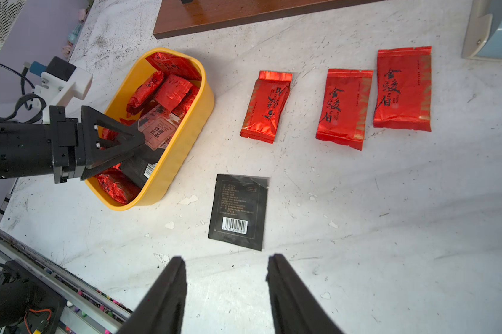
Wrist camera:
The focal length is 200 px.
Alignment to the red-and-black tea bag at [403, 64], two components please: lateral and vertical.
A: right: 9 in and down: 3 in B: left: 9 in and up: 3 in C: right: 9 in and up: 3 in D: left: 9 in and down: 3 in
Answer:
C: right: 9 in and up: 3 in
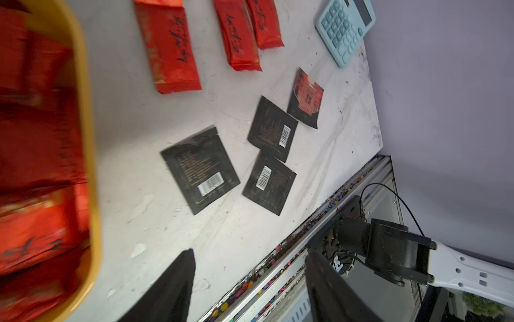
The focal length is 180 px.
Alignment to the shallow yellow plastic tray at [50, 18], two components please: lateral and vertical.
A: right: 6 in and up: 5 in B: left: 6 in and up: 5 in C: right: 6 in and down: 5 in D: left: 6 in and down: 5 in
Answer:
B: left: 6 in and up: 5 in
